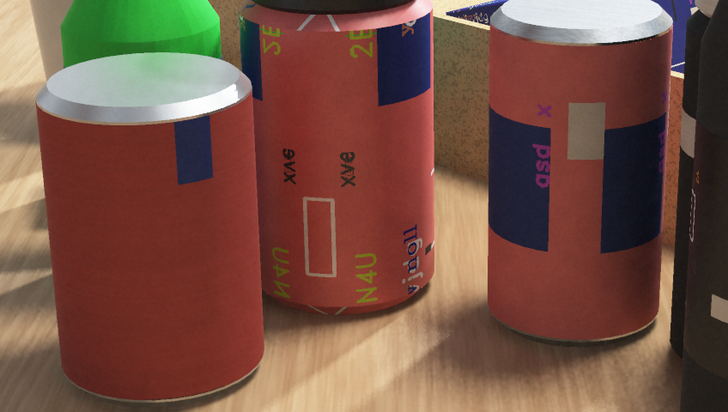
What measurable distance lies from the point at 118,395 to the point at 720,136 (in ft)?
0.743

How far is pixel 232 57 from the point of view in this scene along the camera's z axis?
35.43 inches

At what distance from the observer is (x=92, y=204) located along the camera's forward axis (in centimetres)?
53.2

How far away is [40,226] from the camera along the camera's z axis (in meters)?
0.725

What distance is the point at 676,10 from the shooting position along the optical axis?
0.785 metres

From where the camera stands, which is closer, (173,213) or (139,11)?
(173,213)

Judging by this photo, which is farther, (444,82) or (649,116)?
(444,82)

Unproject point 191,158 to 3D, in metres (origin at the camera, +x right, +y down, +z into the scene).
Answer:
(-0.057, -0.016, 0.528)

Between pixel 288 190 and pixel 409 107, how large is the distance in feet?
0.183

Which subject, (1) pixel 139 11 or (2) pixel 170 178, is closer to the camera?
(2) pixel 170 178

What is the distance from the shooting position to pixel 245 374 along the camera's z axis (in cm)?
57.1

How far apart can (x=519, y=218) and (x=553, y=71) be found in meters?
0.059

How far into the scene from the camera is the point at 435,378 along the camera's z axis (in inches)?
22.69

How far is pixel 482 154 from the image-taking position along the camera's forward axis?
0.764m

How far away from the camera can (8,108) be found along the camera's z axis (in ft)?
2.930

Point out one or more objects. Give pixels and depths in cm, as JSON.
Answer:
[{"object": "can", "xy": [577, 167], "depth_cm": 56.9}]

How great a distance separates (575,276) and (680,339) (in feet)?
0.143

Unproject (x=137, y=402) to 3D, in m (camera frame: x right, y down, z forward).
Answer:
(-0.078, 0.068, 0.556)
